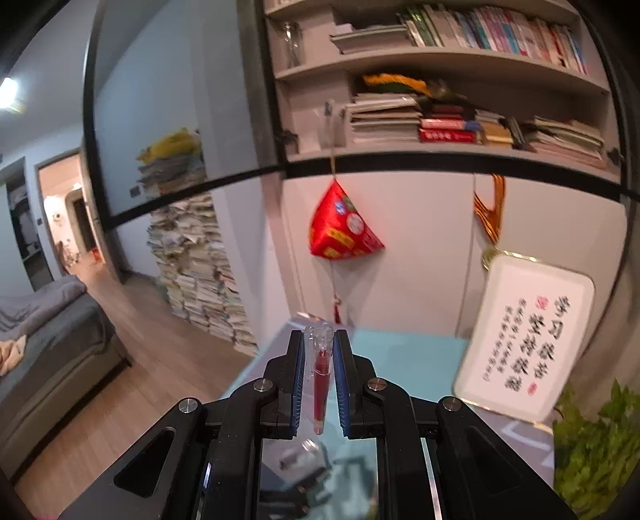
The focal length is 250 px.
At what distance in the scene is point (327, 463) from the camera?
0.272m

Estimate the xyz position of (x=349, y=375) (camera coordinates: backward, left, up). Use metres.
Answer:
(-0.084, -0.011, -0.037)

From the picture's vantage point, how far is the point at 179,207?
0.999 metres

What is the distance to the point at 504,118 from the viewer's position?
45.8cm

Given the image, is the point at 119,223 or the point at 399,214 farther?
the point at 399,214

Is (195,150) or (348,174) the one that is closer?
(195,150)

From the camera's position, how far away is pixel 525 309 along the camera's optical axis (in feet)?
0.848

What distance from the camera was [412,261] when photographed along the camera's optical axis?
2.015ft

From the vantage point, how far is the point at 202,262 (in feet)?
3.628

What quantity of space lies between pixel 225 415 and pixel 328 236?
0.483m

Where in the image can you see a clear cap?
[322,339]

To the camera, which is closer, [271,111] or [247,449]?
[247,449]

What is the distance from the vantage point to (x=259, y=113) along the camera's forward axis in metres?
0.560

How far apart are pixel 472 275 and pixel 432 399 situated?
36.2 centimetres

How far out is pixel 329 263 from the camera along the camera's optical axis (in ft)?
2.407

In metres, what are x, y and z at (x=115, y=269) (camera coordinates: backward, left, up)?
(-2.471, 2.714, 0.043)

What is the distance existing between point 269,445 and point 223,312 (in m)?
1.021

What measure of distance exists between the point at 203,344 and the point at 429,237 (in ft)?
4.343
